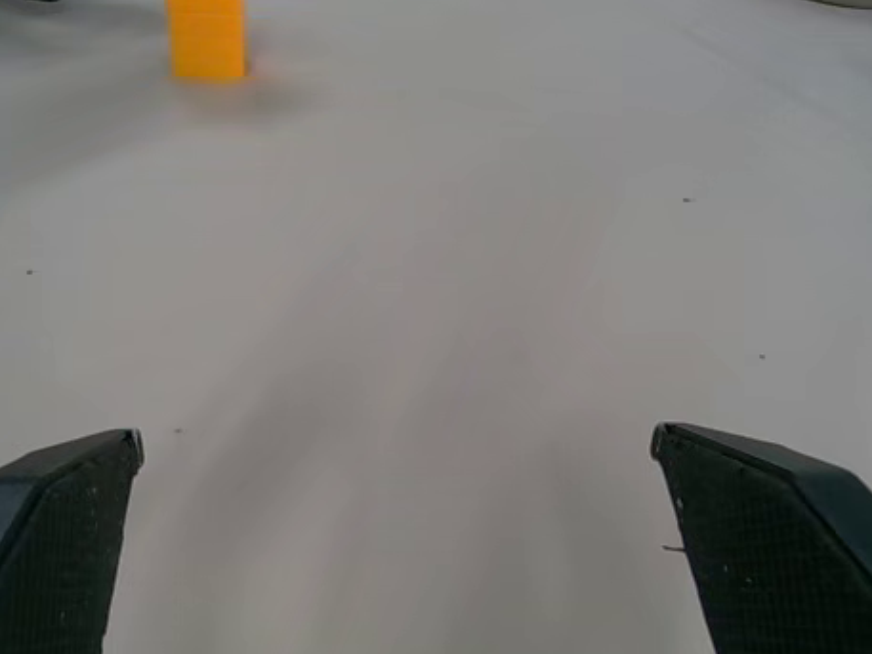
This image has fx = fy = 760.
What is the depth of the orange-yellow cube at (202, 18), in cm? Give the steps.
True size ≈ 3.1 cm
Edges: (169, 19), (243, 17)
Apparent size = √((243 − 169)² + (19 − 17)²) = 74 px
Depth = focal length × true size / apparent size = 760 × 3.1 / 74 = 31.8 cm
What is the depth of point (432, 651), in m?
0.144
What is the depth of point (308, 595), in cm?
15.1
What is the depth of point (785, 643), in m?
0.073
